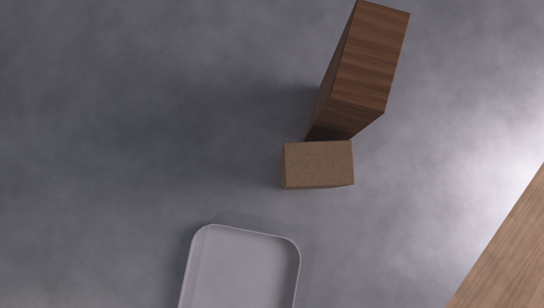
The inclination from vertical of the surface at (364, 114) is 0 deg.
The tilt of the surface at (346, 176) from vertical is 90 deg.
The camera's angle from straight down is 7 deg.
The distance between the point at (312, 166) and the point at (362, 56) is 0.10 m.
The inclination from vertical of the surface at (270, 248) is 90 deg.
